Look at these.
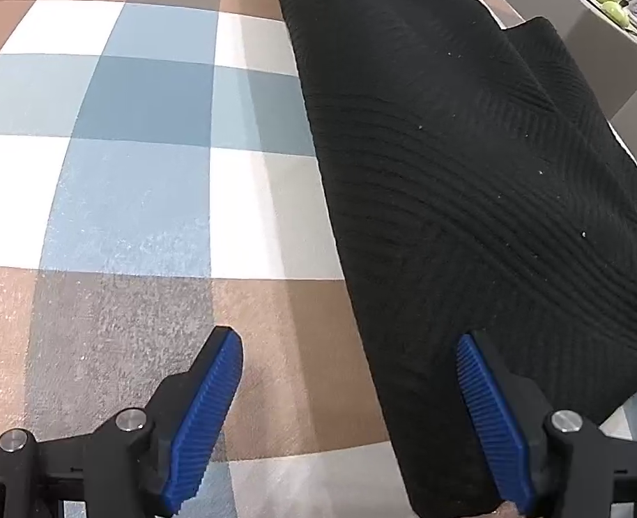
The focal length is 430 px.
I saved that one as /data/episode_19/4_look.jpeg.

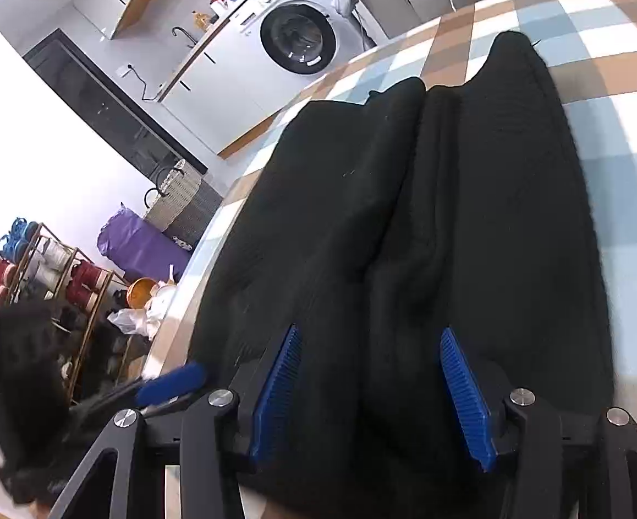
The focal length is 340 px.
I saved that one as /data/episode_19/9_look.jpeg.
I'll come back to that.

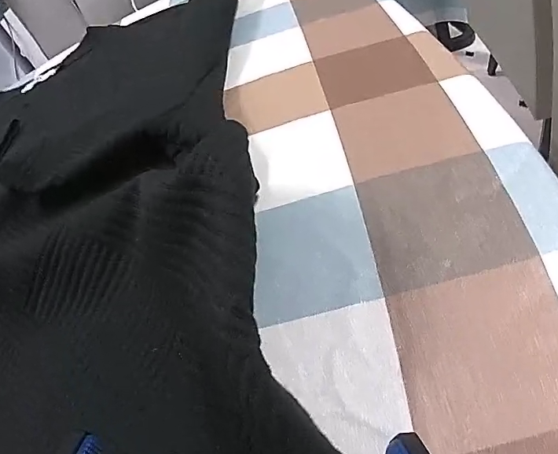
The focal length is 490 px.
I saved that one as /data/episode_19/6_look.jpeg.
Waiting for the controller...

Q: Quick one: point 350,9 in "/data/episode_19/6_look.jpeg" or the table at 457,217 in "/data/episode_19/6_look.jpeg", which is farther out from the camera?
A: Point 350,9 in "/data/episode_19/6_look.jpeg".
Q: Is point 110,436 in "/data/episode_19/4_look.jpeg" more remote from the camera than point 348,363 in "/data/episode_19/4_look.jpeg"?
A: No.
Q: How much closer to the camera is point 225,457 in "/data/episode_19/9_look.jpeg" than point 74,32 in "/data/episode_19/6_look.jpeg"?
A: 1597 millimetres.
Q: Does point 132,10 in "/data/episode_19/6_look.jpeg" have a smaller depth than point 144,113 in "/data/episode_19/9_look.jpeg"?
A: Yes.
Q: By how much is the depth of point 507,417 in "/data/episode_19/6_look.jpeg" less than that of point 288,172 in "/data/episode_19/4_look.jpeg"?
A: 70 millimetres.
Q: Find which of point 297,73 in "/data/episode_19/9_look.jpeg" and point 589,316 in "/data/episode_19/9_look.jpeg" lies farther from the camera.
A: Point 297,73 in "/data/episode_19/9_look.jpeg".
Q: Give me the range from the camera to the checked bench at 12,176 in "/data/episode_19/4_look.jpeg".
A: 160 millimetres.
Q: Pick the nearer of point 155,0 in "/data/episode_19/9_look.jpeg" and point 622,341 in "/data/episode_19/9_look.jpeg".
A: Point 622,341 in "/data/episode_19/9_look.jpeg".
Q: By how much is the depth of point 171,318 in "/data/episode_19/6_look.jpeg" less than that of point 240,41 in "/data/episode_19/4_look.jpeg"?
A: 57 millimetres.
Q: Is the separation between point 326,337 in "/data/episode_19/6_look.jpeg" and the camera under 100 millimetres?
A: No.
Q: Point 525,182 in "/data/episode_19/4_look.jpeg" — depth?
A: 190 millimetres.
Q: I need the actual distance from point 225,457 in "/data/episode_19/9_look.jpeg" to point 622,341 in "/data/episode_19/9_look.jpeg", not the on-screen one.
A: 149 millimetres.
